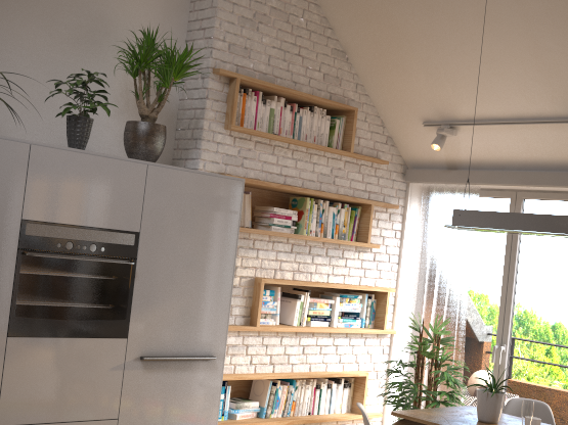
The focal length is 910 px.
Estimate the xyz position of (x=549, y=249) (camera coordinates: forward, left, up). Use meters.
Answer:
(6.91, -2.00, -0.28)

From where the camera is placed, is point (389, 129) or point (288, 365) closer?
point (288, 365)

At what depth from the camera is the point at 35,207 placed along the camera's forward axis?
460cm

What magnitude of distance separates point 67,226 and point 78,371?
79 cm

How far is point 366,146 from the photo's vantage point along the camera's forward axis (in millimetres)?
7194

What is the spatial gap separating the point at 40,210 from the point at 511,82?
337 cm

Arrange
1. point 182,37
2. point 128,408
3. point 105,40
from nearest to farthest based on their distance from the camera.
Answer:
point 128,408, point 105,40, point 182,37

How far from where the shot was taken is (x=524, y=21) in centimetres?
582

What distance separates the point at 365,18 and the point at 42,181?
2.96 m

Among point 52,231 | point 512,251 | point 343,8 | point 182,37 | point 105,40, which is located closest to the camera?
point 52,231

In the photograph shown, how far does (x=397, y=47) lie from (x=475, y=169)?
121 cm

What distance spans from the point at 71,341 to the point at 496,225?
2444mm

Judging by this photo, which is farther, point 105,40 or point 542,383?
point 542,383

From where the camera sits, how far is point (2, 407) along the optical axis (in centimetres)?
452

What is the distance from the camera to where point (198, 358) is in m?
5.38

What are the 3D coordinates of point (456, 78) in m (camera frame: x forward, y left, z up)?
(6.51, -1.23, 0.96)

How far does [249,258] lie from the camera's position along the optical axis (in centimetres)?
635

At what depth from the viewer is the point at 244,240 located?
6.31 metres

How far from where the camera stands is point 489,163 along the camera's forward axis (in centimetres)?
700

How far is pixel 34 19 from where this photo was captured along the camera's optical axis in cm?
540

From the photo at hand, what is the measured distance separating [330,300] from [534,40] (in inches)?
97.1

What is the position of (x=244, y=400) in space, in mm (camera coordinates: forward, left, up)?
(6572, 291, -1368)

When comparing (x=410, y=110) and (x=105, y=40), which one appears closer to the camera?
(x=105, y=40)
